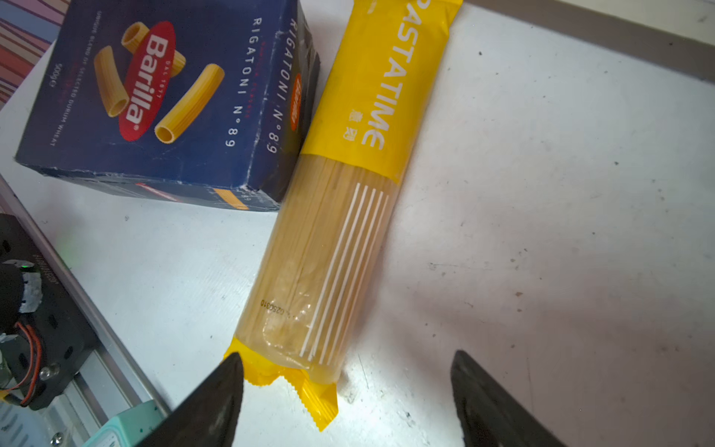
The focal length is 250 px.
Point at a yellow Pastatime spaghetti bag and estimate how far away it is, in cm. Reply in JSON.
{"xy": [291, 337], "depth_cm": 15.2}
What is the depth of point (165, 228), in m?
0.233
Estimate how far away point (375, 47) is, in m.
0.190
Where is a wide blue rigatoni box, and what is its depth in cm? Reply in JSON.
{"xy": [172, 110], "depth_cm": 16.9}
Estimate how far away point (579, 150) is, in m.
0.172
